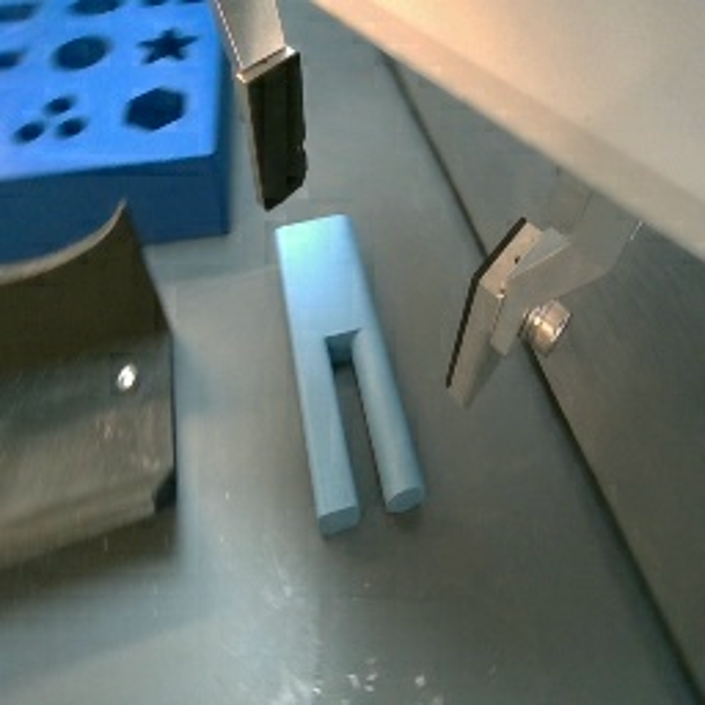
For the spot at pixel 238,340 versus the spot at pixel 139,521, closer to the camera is the spot at pixel 139,521.
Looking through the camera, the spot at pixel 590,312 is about 9.0 in away.
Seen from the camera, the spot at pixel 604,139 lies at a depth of 2.6 in.
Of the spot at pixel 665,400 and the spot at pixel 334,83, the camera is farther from the spot at pixel 334,83.
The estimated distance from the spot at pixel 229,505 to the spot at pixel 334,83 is 12.4 in.
